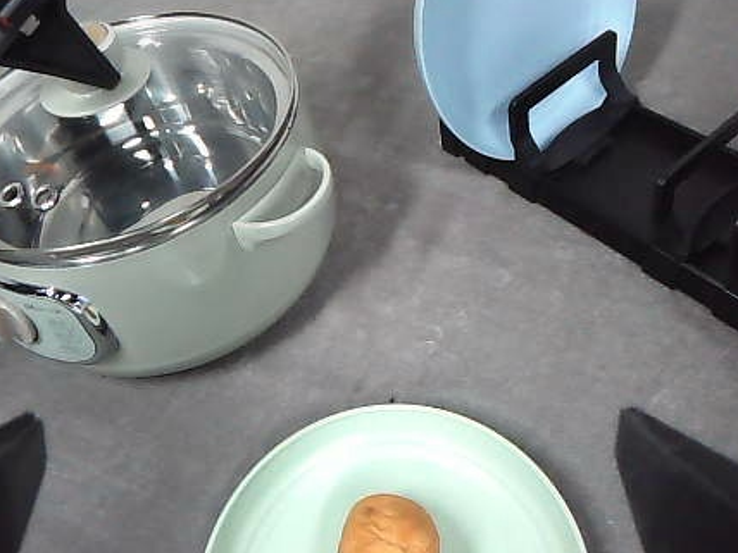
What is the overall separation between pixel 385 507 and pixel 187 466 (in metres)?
0.148

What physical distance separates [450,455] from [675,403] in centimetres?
13.4

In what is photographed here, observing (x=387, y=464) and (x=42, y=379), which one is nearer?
(x=387, y=464)

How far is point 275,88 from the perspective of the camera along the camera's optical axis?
0.502 metres

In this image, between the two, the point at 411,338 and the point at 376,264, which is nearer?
the point at 411,338

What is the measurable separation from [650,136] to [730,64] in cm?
11.3

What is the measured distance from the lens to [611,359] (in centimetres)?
48.8

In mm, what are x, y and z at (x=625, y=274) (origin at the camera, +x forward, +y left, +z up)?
(525, -168, 1)

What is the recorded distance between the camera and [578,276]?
0.530 metres

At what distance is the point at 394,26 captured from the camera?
2.442 ft

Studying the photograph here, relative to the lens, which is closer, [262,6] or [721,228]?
[721,228]

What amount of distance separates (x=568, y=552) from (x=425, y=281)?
0.205 meters

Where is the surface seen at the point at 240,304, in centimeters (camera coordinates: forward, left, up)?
(47.6, 7.9, -1.7)

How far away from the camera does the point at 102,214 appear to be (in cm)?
56.3

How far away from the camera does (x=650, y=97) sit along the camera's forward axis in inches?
24.63

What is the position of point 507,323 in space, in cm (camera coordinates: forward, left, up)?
(51.5, -9.0, -3.0)

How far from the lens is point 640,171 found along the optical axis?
0.568 metres

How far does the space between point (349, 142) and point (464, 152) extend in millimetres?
102

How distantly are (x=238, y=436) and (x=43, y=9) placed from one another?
27.6 centimetres

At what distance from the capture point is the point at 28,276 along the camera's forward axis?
43.2 centimetres

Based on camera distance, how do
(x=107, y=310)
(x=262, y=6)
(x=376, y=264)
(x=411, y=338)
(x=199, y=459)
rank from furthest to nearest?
(x=262, y=6), (x=376, y=264), (x=411, y=338), (x=199, y=459), (x=107, y=310)

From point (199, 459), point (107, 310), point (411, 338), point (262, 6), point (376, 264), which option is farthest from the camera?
point (262, 6)

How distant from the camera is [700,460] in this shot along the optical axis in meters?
0.107
